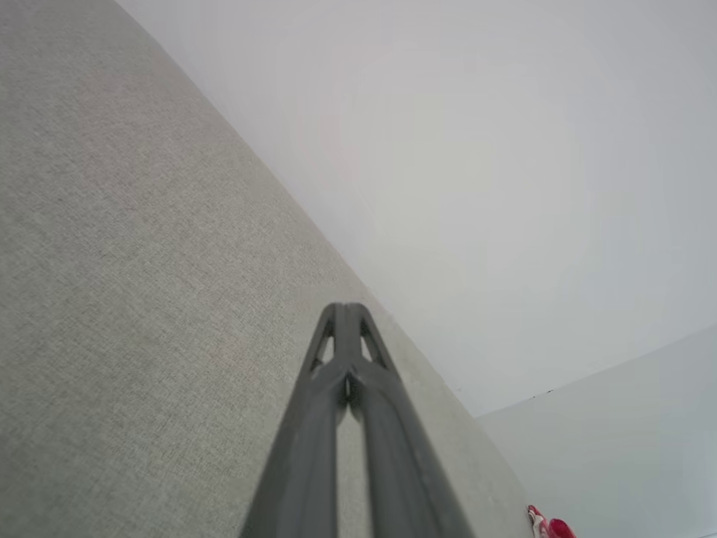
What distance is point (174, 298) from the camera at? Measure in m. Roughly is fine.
It's 0.21 m away.
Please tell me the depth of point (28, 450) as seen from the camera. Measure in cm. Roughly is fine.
The camera is 13 cm from point (28, 450).
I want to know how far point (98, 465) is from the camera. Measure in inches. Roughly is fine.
6 in or so.
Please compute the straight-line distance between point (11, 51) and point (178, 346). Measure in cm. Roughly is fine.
roughly 21 cm
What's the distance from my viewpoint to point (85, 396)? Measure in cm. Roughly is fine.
About 15 cm.
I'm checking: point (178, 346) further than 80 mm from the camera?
Yes
